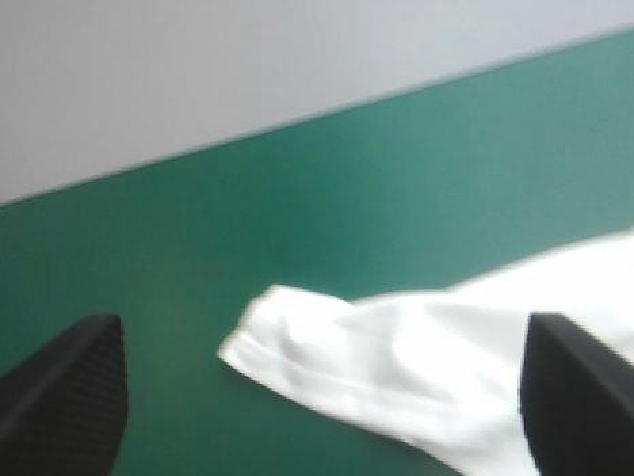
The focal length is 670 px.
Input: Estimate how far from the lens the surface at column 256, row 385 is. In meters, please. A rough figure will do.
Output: 0.43 meters
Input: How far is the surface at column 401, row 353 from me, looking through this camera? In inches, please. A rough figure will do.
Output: 16 inches
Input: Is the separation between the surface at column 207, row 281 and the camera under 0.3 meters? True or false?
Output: false
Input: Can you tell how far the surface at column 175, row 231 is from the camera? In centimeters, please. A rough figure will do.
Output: 51 centimeters
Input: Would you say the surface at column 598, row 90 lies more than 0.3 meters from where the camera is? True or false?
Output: true
